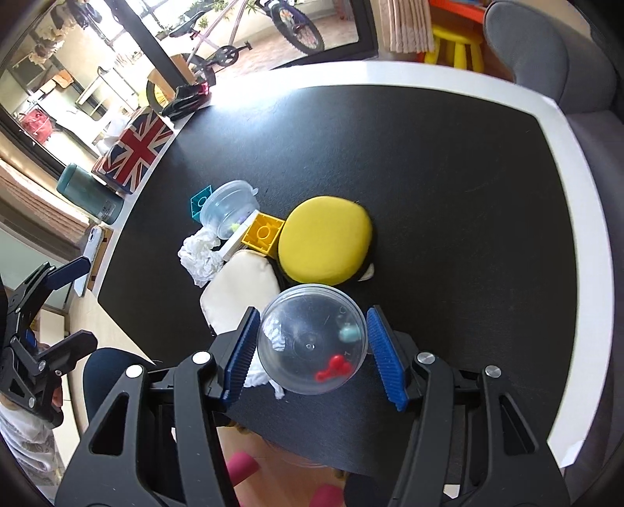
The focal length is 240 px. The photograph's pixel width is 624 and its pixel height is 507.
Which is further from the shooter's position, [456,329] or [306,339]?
[456,329]

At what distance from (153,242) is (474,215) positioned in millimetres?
386

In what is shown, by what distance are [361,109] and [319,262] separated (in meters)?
0.222

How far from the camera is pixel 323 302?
0.106 metres

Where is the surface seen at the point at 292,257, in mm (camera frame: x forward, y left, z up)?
(174, 14, -4)

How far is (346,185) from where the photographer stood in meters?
0.225

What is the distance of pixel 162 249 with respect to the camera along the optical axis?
275mm

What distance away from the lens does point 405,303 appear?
17.1 centimetres

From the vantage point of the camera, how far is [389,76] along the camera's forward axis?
282mm

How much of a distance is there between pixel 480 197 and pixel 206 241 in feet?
0.880

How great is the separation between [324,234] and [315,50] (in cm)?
154.9

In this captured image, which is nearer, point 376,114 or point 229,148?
point 376,114

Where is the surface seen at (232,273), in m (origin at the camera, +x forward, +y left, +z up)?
(0.205, 0.070, -0.018)

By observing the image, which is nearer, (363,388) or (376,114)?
(363,388)

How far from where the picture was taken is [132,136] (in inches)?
12.80

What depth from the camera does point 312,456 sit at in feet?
0.465

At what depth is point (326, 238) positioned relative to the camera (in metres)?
0.170

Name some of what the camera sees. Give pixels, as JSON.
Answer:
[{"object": "clear plastic cup", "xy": [312, 339]}]
